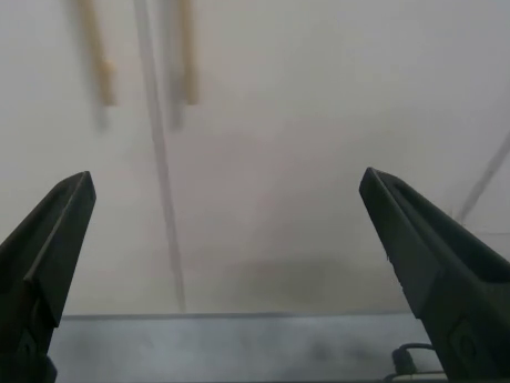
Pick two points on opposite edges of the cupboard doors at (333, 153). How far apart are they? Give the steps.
Actual size ≈ 39.6 cm
Edge pixels: (167, 153), (495, 153)
Size in pixels = 495 − 167 = 328 px
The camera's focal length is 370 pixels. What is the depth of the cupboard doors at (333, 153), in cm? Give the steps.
Distance from the camera = focal length × actual size / size in pixels = 370 × 39.6 / 328 = 44.7 cm
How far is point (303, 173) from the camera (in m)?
0.456
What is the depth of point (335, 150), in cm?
43.0
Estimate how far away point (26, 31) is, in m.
0.327
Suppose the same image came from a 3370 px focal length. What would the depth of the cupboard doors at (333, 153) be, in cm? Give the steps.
Distance from the camera = focal length × actual size / size in pixels = 3370 × 39.6 / 328 = 406.9 cm
